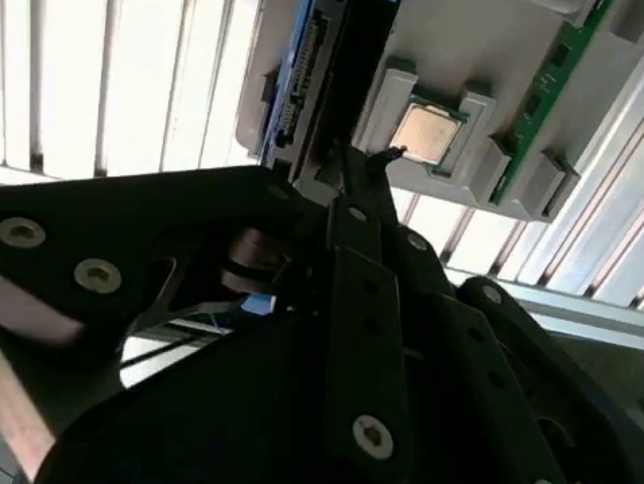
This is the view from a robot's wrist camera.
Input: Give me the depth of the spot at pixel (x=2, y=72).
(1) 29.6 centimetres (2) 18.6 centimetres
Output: (1)
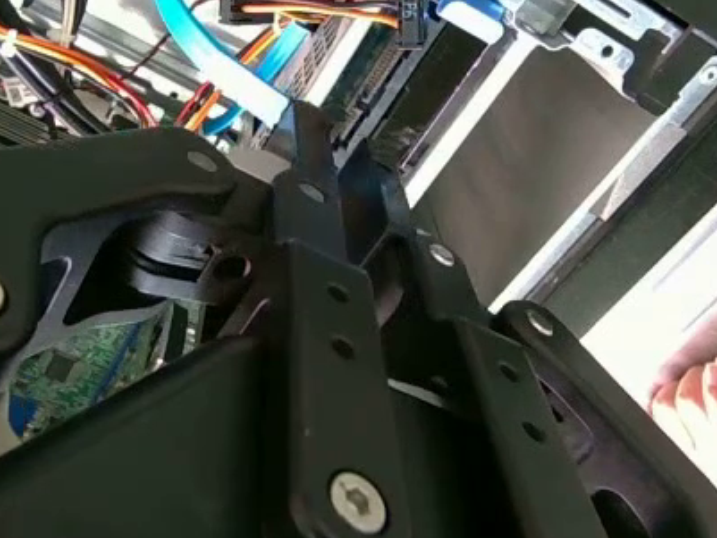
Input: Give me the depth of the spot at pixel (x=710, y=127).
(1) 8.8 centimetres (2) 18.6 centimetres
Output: (2)
